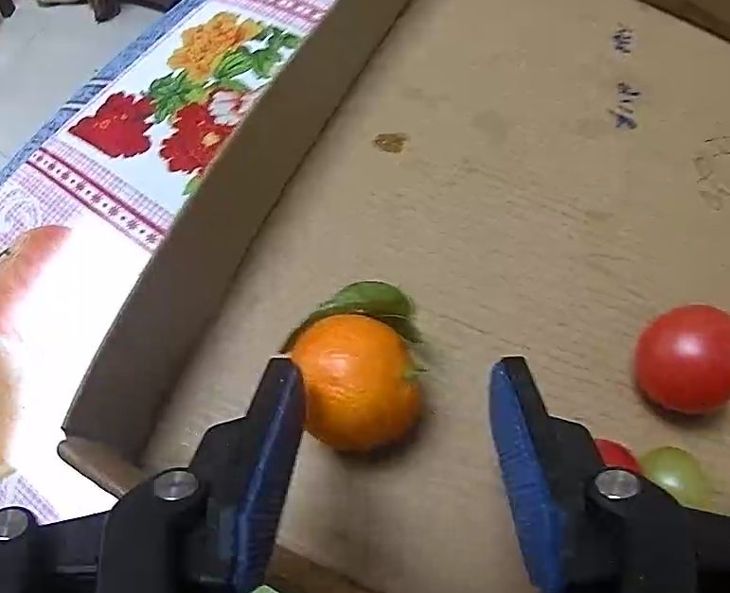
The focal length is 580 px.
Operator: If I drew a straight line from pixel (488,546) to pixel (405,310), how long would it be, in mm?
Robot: ~70 mm
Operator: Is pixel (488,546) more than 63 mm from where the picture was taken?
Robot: yes
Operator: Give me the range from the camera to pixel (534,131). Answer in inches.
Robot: ~8.1 in
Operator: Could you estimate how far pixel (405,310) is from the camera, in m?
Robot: ~0.154 m
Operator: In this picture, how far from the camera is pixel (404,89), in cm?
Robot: ~21.4 cm
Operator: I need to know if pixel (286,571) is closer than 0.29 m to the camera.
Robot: yes
